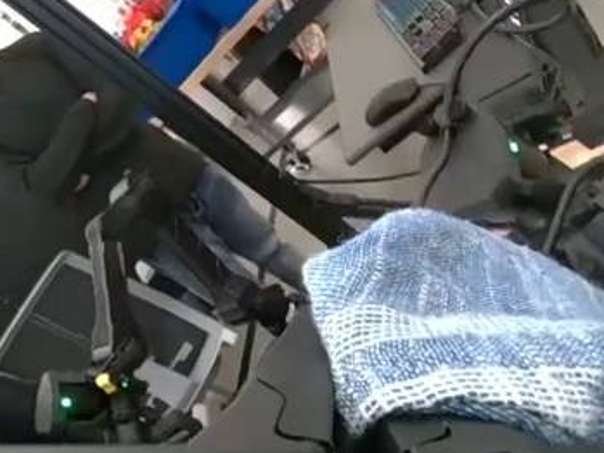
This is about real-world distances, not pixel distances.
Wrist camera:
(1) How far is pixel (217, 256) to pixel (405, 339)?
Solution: 936 millimetres
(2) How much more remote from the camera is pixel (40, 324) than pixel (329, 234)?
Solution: 925 millimetres
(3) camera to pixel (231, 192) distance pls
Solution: 1775 millimetres
